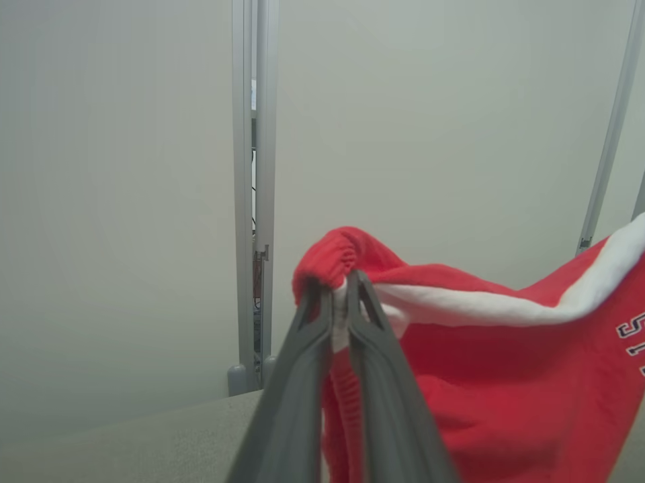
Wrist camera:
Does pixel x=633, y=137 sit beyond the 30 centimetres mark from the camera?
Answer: yes
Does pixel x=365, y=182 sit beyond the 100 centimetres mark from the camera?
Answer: no
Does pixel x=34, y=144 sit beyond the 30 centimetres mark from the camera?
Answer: yes
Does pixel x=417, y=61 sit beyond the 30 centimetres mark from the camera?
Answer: yes
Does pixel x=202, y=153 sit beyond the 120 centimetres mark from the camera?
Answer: no
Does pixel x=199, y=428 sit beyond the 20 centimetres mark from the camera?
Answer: yes
